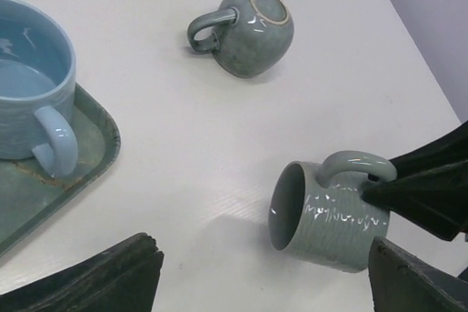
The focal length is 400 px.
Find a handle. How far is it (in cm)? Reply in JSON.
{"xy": [55, 154], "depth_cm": 29.4}
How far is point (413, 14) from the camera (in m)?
0.82
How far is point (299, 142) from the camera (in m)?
0.52
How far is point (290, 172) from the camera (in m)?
0.37
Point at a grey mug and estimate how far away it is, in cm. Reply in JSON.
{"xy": [248, 40], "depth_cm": 44.7}
